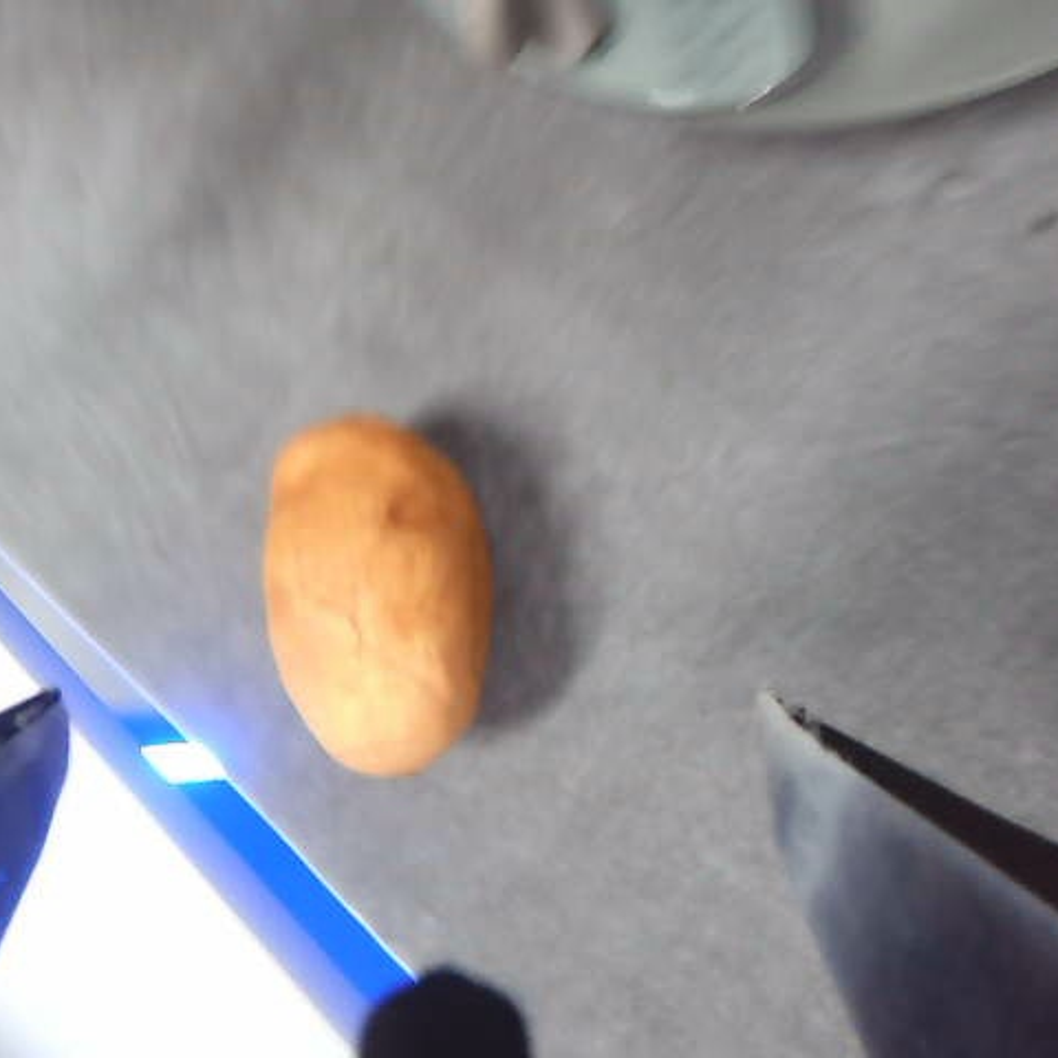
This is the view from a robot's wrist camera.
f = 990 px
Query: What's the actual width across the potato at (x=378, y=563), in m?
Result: 0.059 meters
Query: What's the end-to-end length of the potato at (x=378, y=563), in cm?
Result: 9.0 centimeters
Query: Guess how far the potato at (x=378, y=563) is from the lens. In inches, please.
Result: 9.5 inches
